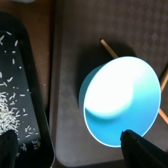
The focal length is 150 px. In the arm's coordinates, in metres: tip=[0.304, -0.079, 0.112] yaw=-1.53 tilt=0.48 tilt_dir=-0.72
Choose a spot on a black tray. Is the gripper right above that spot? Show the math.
Black tray: pixel (37, 107)
Going straight down, the gripper lands at: (42, 104)
Offset right in the image ~ -0.002 m
Offset up in the image ~ -0.010 m
Image right, in the arm's axes = (cos(yaw), sin(yaw)) = (cos(-1.53), sin(-1.53)) = (0.041, -0.999)
Image up, in the arm's axes = (-sin(yaw), cos(yaw)) = (0.999, 0.041)
Move = offset right * image right + offset up * image up = -0.002 * (0.041, -0.999) + (-0.010) * (0.999, 0.041) = (-0.010, 0.002) m
New position = tip + move = (0.304, -0.079) + (-0.010, 0.002) = (0.294, -0.077) m
Distance to move = sqrt((-0.010)**2 + 0.002**2) = 0.010 m
Lined up (within 0.02 m)? 0.010 < 0.02, so yes
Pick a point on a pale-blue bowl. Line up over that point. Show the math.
Pale-blue bowl: pixel (120, 100)
Going straight down, the gripper lands at: (42, 104)
Offset right in the image ~ 0.127 m
Offset up in the image ~ -0.008 m (measured in the arm's xy plane; from this camera angle, the point appears above the landing spot)
Image right, in the arm's axes = (cos(yaw), sin(yaw)) = (cos(-1.53), sin(-1.53)) = (0.041, -0.999)
Image up, in the arm's axes = (-sin(yaw), cos(yaw)) = (0.999, 0.041)
Move = offset right * image right + offset up * image up = 0.127 * (0.041, -0.999) + (-0.008) * (0.999, 0.041) = (-0.003, -0.127) m
New position = tip + move = (0.304, -0.079) + (-0.003, -0.127) = (0.301, -0.206) m
Distance to move = sqrt((-0.003)**2 + (-0.127)**2) = 0.127 m
Lined up before the move (within 0.02 m)? 0.127 >= 0.02, so no
